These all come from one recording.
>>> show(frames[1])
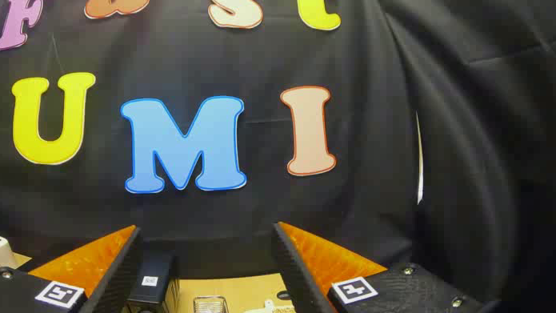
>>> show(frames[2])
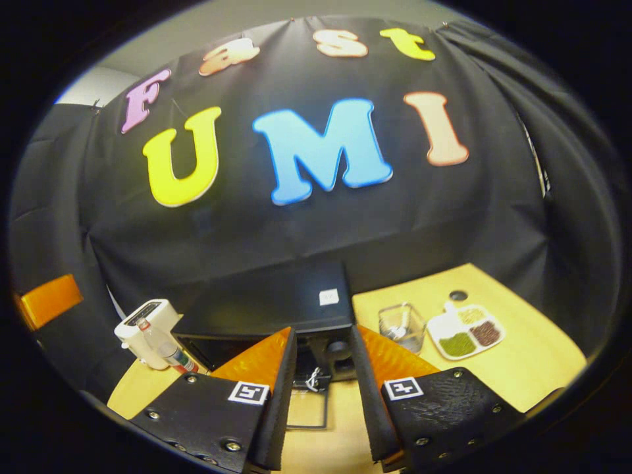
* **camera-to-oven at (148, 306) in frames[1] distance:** 13.7 inches
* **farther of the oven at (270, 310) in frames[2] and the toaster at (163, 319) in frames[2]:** The toaster
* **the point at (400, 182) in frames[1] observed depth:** 33.3 inches
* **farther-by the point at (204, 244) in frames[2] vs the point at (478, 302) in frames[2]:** 6.8 inches
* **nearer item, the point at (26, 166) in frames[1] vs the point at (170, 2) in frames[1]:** The point at (26, 166) in frames[1]
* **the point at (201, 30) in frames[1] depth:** 26.9 inches
